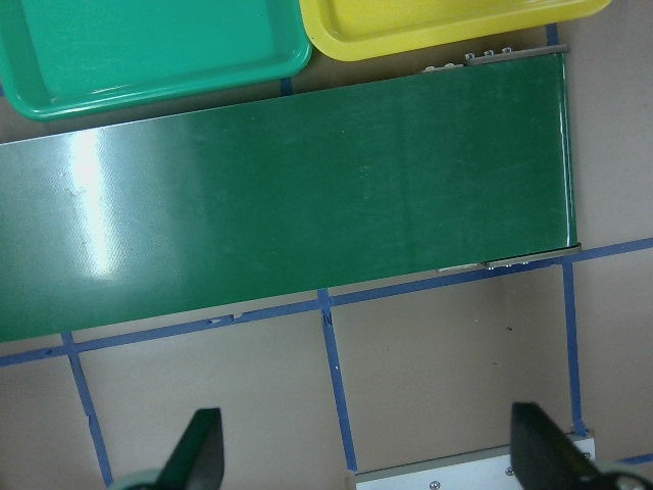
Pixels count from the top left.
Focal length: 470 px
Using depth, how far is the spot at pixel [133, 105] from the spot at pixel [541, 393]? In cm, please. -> Close to 46.7 centimetres.
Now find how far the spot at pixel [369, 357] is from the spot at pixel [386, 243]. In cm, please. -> Close to 14.4 centimetres.
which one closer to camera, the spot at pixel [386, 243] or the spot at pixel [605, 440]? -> Looks like the spot at pixel [386, 243].
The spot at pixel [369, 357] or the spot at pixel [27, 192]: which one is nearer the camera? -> That would be the spot at pixel [27, 192].
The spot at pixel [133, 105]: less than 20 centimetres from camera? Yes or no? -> no
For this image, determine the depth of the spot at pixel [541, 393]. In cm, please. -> Somewhere near 47.9 centimetres.
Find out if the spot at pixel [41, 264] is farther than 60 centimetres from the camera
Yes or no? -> no
